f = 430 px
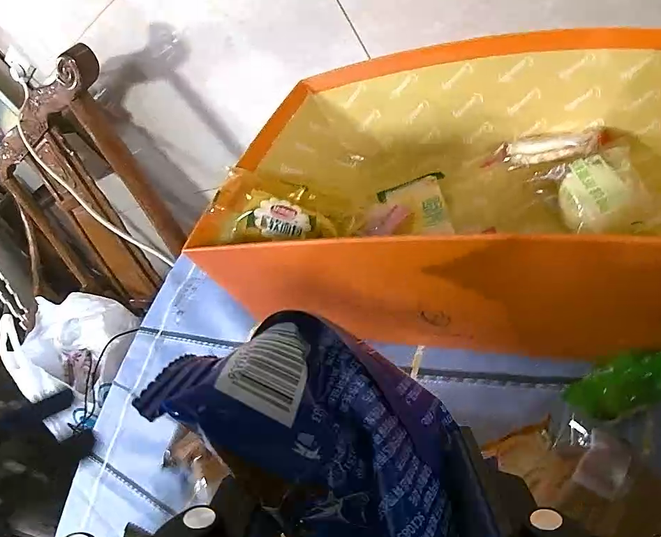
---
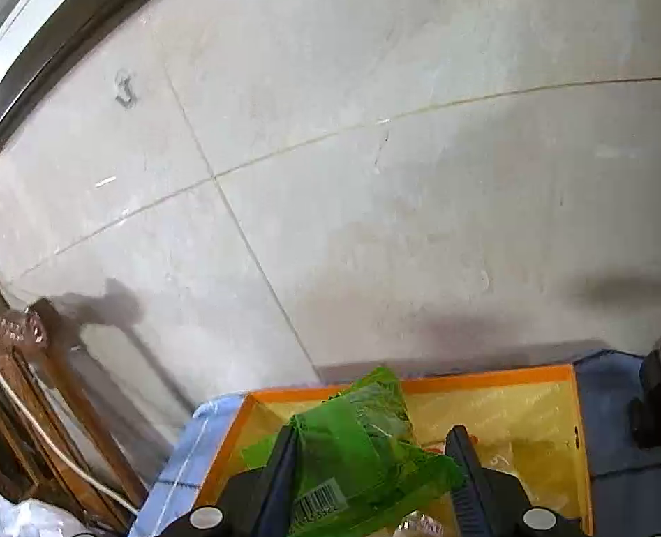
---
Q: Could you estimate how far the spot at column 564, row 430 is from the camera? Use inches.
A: 12.8
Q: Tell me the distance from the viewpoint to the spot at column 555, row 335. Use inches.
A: 15.3
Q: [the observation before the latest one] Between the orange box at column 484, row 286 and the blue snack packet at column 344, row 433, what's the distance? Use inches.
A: 5.1
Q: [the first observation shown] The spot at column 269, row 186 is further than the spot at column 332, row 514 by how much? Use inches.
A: 10.5
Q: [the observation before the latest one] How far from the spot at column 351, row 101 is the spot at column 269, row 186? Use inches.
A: 4.9
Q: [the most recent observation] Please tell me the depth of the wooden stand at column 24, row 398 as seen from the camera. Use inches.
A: 24.0
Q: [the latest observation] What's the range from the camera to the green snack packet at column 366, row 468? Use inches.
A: 4.1
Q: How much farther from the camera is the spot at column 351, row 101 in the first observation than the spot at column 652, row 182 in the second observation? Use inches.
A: 4.6
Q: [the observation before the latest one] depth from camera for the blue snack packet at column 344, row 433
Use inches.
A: 3.6
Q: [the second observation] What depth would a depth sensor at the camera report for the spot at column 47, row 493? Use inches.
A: 30.6
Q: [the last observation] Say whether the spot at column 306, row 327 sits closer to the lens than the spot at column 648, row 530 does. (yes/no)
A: no
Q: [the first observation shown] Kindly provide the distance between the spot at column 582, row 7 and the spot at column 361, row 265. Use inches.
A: 12.5
